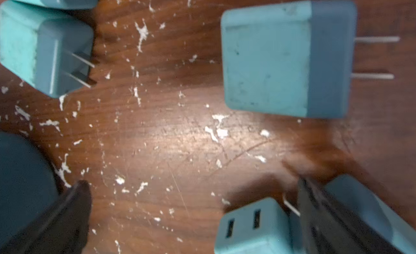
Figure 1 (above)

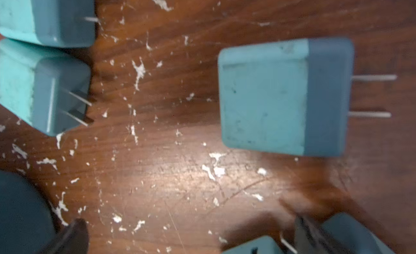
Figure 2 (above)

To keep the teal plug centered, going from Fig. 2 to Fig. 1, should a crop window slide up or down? up
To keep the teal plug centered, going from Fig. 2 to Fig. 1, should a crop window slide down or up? up
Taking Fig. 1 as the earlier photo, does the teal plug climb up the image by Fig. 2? no
